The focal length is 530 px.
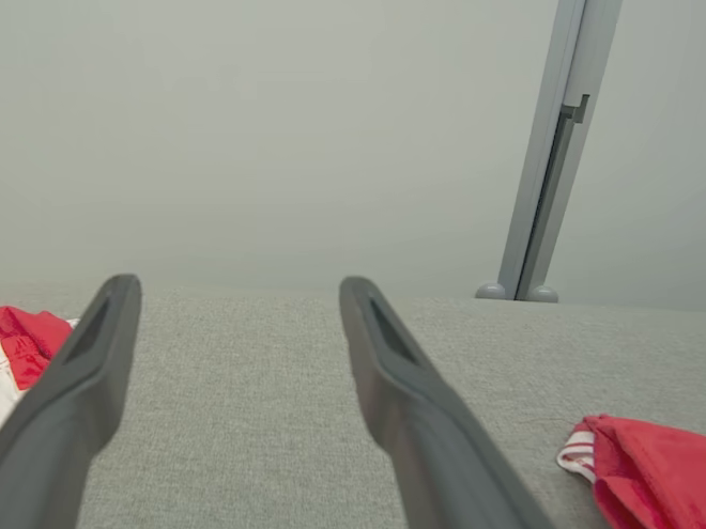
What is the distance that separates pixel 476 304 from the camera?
1.531ft

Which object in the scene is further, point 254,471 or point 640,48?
point 640,48

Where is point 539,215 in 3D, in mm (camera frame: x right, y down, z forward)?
(252, -68, 775)

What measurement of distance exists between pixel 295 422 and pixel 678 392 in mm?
246

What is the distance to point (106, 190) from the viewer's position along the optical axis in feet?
2.315

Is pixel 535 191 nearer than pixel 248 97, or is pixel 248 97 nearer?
pixel 248 97

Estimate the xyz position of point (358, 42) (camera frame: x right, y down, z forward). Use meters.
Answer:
(0.007, -0.272, 0.645)

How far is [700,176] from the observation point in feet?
2.442

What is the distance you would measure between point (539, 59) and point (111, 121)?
1.800ft

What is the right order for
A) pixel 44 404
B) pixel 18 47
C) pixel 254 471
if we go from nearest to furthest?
pixel 44 404 < pixel 254 471 < pixel 18 47

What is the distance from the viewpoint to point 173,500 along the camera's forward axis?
0.244 metres

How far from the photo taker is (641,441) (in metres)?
0.264

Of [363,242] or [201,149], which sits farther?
[363,242]

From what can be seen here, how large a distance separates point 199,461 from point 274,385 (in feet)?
0.248

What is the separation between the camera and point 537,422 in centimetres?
32.4

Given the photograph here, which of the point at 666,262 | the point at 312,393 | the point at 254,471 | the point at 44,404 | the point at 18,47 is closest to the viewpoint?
the point at 44,404

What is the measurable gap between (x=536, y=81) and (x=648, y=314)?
0.329 m

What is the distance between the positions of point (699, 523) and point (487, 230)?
1.819 feet

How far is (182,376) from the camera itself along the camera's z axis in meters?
0.330

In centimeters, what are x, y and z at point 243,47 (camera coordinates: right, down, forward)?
(-13.5, -27.2, 63.7)

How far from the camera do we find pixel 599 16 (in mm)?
657

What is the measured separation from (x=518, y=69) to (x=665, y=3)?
171 millimetres

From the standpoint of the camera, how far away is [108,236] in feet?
2.416
